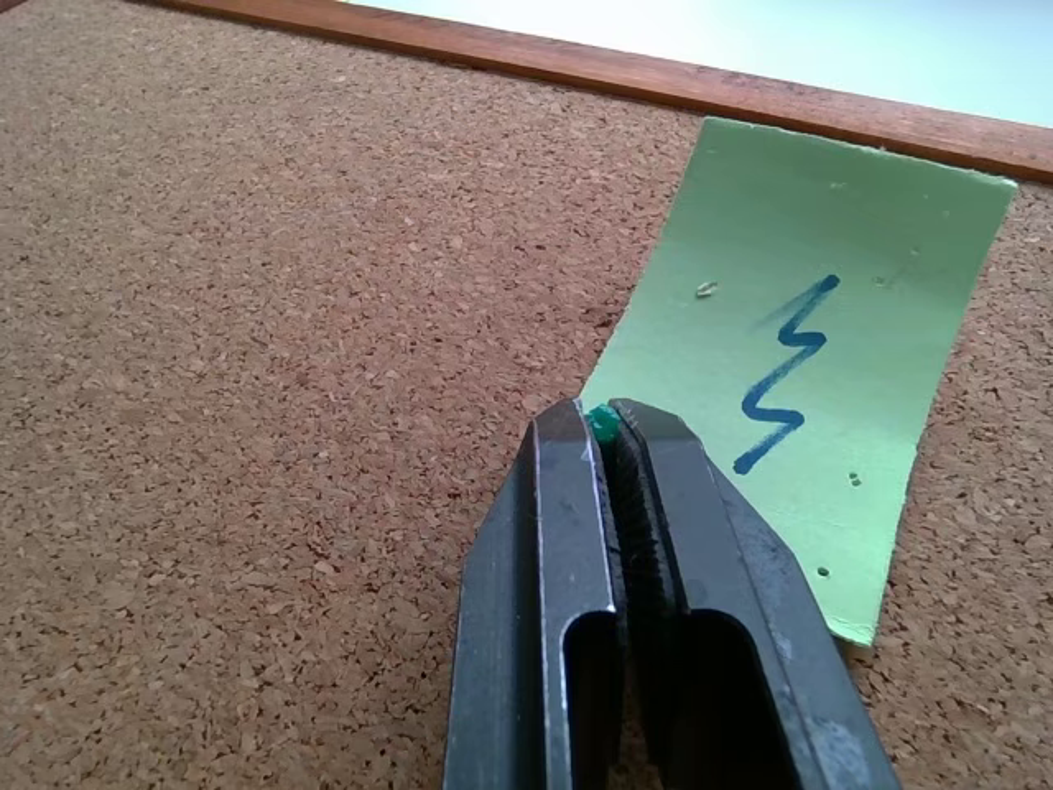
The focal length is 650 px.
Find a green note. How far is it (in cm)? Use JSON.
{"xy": [792, 320], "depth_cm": 10.9}
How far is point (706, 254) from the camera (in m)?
0.12
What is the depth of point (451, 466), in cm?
10.3
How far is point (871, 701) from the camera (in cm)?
8.0
